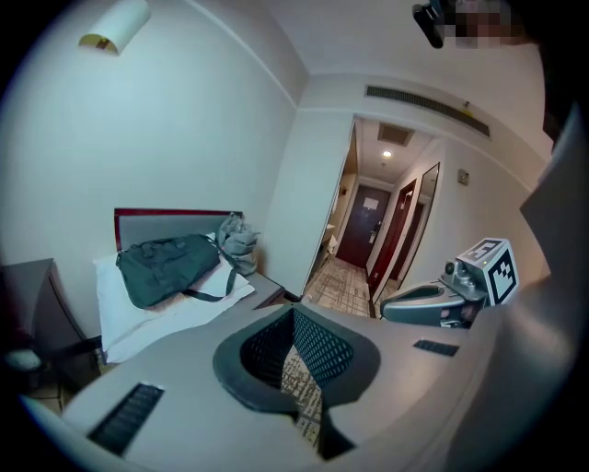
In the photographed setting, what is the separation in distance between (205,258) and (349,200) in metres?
3.053

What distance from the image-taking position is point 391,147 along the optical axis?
1479mm

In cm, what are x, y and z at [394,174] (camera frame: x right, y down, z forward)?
(209.2, -118.7, 230.8)

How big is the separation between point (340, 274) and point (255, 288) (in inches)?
87.98

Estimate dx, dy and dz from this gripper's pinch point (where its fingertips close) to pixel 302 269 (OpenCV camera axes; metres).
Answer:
(0.123, 0.335, 1.370)

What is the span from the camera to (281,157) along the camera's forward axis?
1405mm

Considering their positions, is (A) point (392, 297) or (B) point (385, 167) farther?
(B) point (385, 167)

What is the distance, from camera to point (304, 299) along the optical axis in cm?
155.6

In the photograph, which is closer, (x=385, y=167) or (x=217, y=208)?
(x=217, y=208)

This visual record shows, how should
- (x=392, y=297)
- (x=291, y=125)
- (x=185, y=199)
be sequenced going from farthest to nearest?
(x=291, y=125) > (x=185, y=199) > (x=392, y=297)

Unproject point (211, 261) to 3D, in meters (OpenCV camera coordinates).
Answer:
(-0.402, 0.141, 0.652)

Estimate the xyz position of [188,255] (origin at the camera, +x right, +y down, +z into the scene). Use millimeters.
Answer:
(-520, 113, 618)

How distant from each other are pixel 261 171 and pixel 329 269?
229.5 cm

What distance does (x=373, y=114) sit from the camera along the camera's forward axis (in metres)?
1.002

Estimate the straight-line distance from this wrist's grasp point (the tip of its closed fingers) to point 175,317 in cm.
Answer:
68.2

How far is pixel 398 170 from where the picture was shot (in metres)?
2.031

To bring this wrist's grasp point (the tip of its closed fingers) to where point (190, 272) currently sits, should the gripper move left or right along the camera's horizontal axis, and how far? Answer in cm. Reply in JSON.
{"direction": "left", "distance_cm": 46.6}

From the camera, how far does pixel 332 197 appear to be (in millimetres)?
1275

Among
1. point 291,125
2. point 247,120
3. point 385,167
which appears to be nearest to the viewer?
point 247,120

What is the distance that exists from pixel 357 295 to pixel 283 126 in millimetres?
2525

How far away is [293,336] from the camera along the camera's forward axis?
96 millimetres

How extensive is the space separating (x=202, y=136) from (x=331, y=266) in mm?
3031

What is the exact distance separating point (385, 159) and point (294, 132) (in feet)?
5.315

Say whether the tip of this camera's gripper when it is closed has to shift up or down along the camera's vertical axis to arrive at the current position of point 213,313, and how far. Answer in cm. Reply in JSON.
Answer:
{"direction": "down", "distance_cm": 34.3}

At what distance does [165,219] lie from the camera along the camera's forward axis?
0.619 m

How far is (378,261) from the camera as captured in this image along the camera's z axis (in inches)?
94.95

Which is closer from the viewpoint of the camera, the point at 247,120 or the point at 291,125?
the point at 247,120
